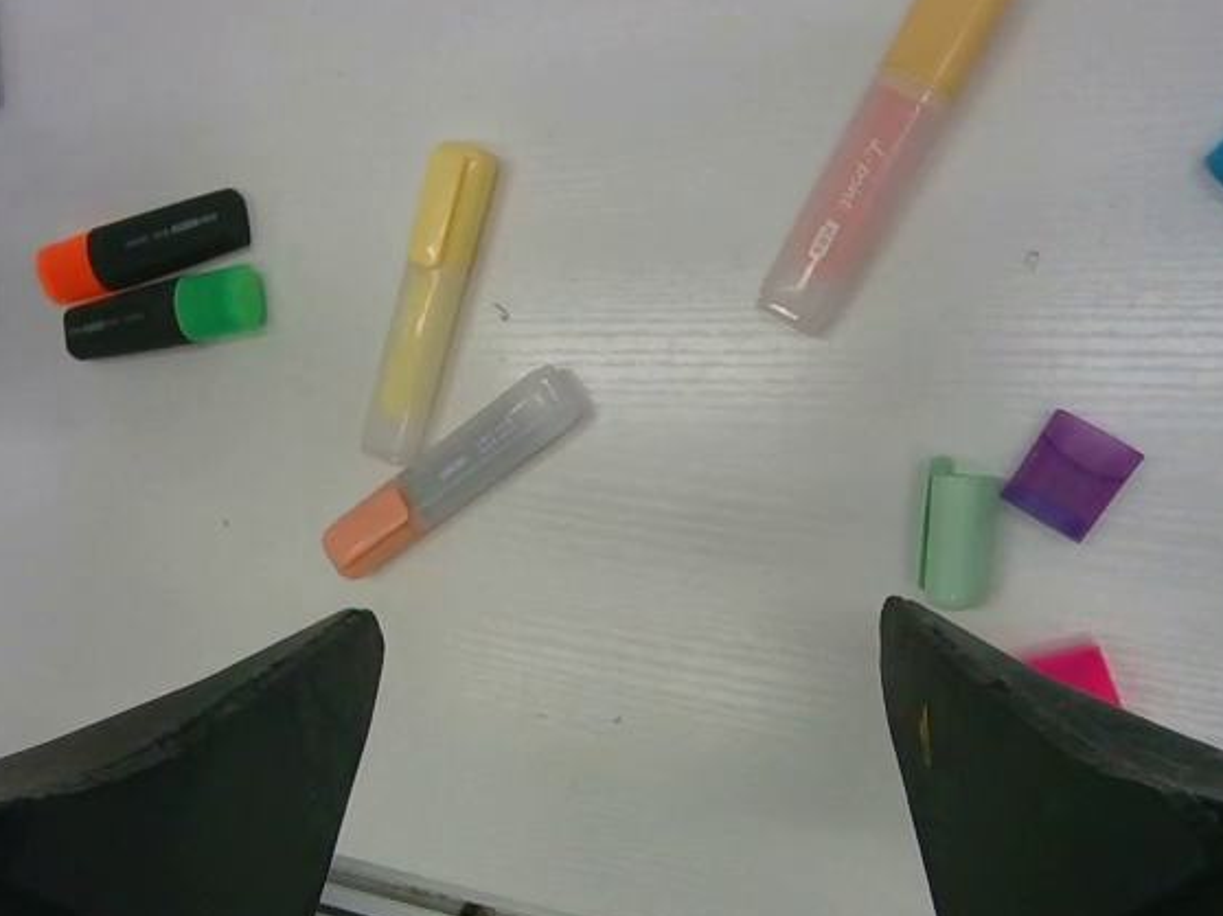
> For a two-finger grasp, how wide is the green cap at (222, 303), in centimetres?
2.5 centimetres
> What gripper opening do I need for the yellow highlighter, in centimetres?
2.2 centimetres
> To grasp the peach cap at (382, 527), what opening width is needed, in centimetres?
2.3 centimetres
